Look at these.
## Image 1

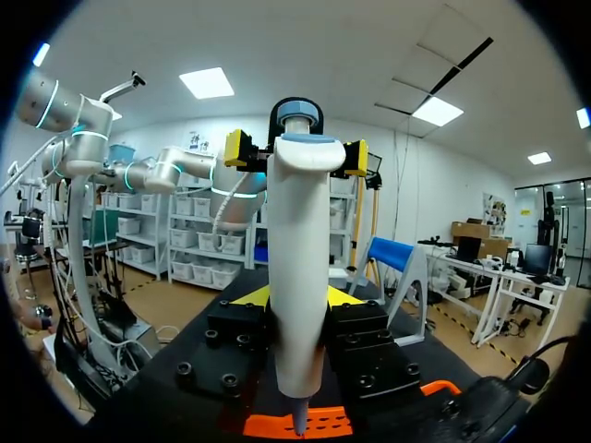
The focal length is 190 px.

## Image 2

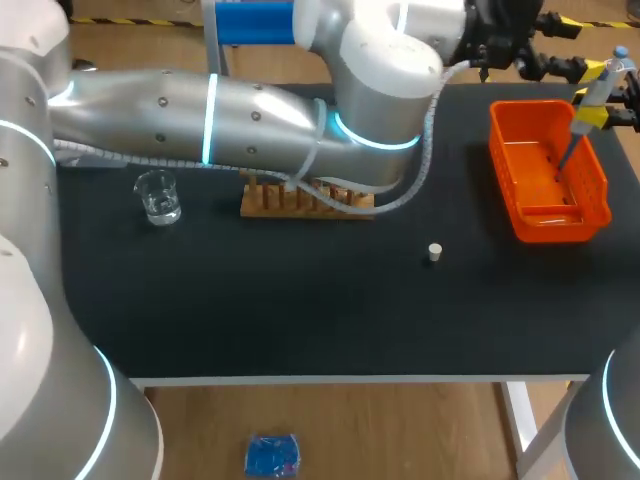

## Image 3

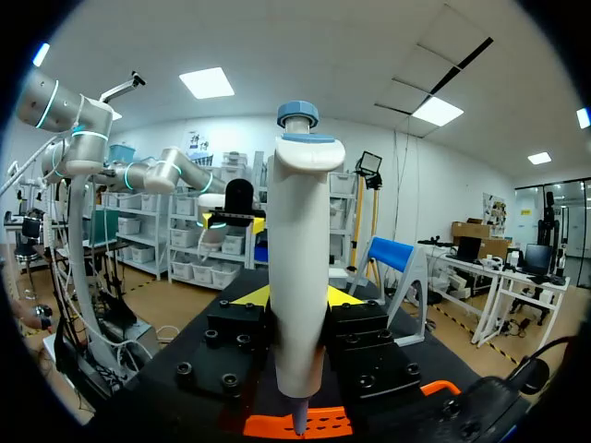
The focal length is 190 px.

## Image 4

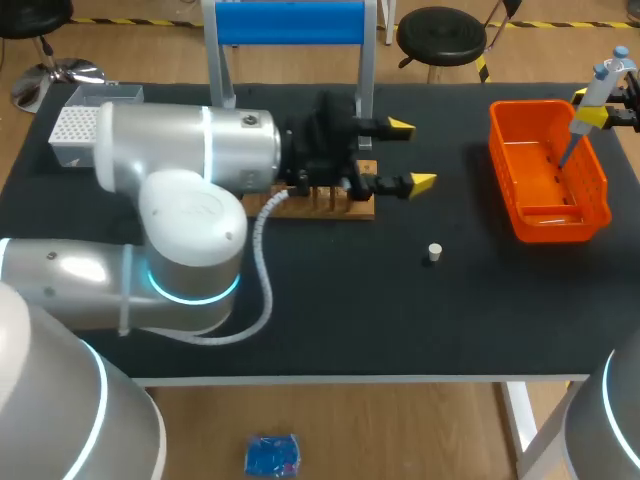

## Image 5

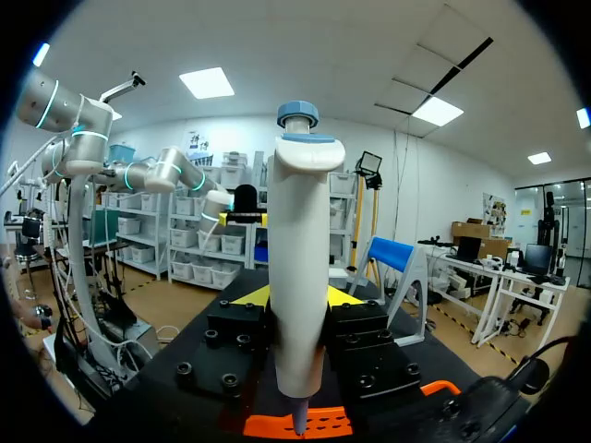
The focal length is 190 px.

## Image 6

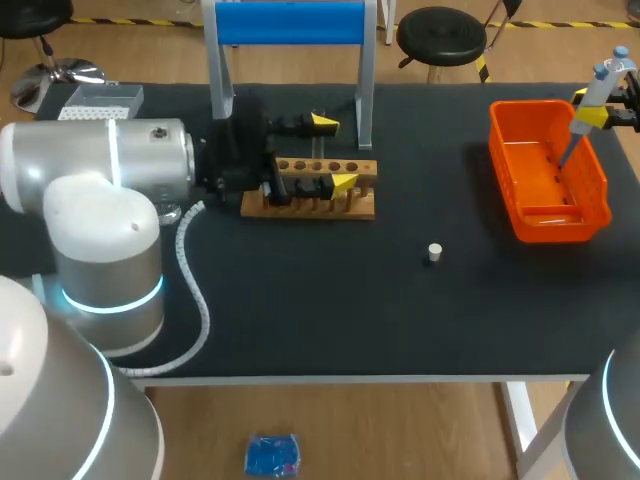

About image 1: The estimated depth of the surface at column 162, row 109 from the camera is 2.27 m.
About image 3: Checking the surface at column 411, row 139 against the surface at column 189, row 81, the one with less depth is the surface at column 189, row 81.
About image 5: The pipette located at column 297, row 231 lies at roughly 0.07 m from the camera.
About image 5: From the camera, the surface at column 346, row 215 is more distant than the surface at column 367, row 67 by 1.08 m.
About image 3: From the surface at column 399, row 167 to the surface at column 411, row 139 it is 0.64 m.
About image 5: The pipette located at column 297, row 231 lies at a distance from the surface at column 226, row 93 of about 2.77 m.
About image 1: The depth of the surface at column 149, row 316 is 1.28 m.
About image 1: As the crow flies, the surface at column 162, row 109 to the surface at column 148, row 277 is 2.68 m.
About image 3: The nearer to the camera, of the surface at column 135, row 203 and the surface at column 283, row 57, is the surface at column 283, row 57.
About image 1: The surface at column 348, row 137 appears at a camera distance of 2.75 m.
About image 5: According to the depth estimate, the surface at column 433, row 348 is 0.33 m from the camera.
